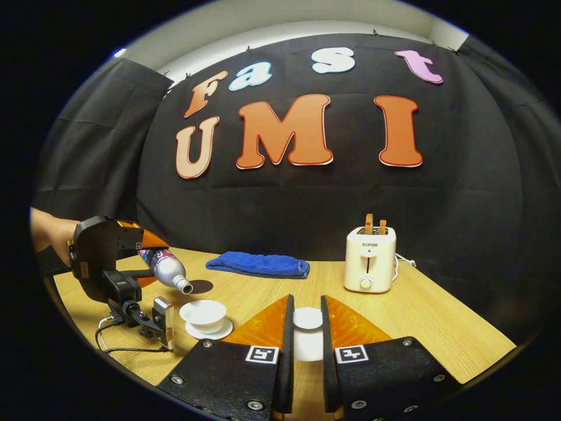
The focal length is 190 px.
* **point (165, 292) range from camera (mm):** 396
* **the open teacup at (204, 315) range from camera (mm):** 237
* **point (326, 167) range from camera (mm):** 576
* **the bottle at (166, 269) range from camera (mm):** 261
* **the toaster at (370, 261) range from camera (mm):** 358
